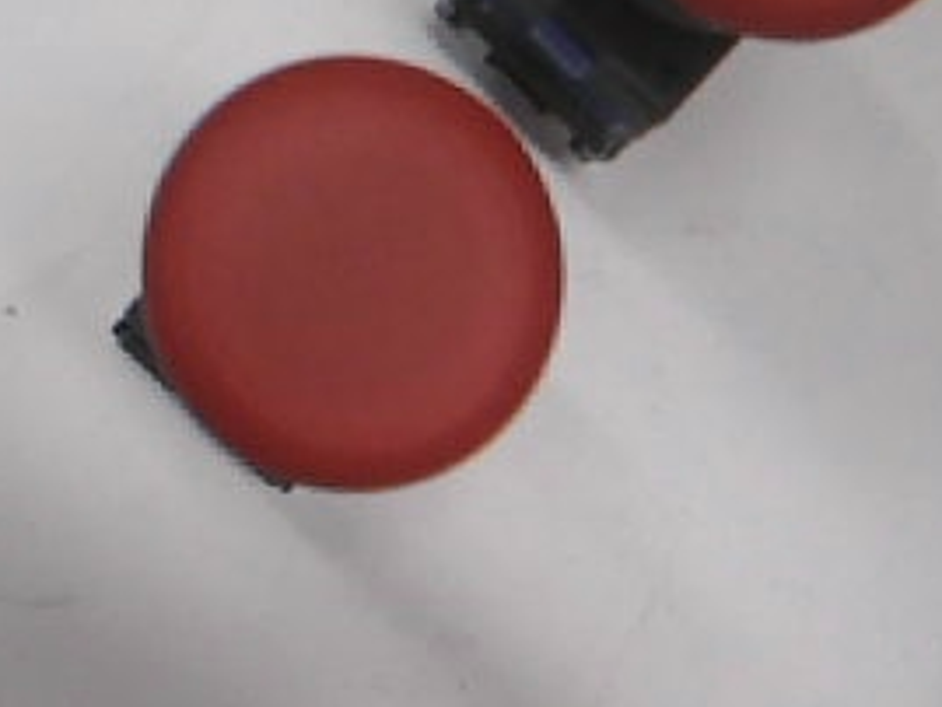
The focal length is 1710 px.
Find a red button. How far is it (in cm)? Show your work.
Position in the image: (351, 232)
Endpoints: (353, 61), (353, 488)
Size in pixels = 488 − 61 = 427 px
Actual size ≈ 3.8 cm
Distance from the camera = focal length × actual size / size in pixels = 1710 × 3.8 / 427 = 15.2 cm
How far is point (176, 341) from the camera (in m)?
0.15
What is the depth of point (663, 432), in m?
0.23
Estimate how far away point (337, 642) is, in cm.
23.0
